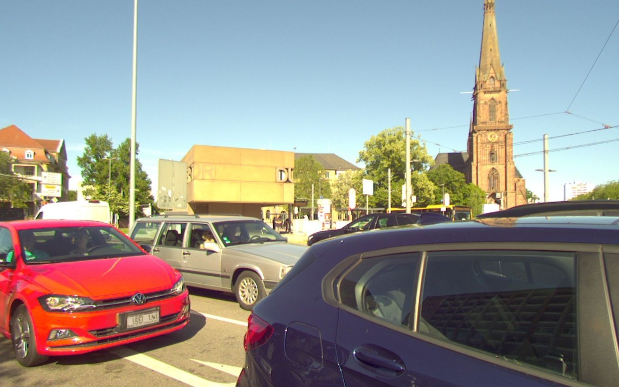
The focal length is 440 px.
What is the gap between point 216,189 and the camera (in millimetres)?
38212

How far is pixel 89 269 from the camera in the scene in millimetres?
4656

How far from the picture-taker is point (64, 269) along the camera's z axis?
180 inches

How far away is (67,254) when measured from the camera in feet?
19.8

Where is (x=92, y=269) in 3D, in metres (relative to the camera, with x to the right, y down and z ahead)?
(-2.30, 0.78, 4.68)

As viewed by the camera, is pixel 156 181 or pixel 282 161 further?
pixel 282 161

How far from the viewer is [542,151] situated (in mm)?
30325

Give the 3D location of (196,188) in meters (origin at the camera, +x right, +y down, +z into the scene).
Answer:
(-9.53, -0.44, 37.44)

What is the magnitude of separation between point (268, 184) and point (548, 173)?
22346mm

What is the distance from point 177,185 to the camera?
1524 cm

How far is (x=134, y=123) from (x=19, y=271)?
12.8 metres

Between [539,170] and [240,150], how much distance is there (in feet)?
77.4

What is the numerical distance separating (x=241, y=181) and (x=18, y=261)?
34568mm

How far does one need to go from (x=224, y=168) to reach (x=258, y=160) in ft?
10.3

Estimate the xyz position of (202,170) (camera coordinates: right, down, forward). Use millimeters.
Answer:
(-9160, -1965, 37885)

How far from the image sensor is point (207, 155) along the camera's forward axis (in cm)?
3812

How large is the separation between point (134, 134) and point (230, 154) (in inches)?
882

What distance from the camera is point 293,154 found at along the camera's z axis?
4113 cm

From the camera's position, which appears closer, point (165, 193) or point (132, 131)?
point (165, 193)

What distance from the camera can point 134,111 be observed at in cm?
1653

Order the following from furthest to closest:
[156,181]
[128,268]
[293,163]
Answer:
1. [293,163]
2. [156,181]
3. [128,268]

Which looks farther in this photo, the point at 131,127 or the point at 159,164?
the point at 131,127

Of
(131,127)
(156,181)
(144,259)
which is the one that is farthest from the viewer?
(131,127)
